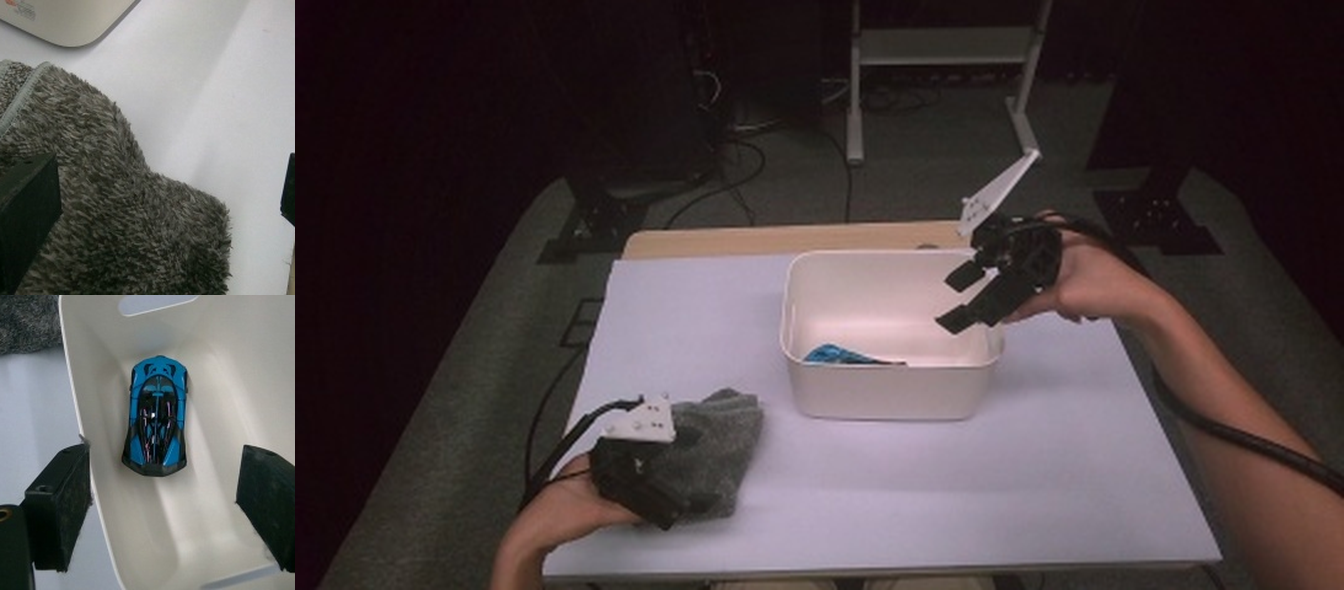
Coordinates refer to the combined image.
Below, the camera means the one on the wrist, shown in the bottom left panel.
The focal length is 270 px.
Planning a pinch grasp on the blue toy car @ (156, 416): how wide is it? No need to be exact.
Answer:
6 cm
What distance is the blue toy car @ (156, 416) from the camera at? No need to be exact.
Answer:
30 cm
